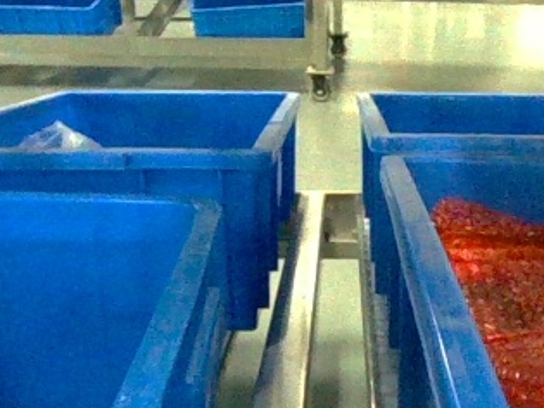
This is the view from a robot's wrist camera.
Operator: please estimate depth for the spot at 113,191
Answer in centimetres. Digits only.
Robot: 59.8
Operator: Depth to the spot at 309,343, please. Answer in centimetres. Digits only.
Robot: 57.5
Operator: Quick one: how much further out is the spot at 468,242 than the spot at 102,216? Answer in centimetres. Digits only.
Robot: 7.0
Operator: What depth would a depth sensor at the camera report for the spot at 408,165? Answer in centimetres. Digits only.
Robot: 57.0
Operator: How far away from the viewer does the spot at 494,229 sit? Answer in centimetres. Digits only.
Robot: 52.8
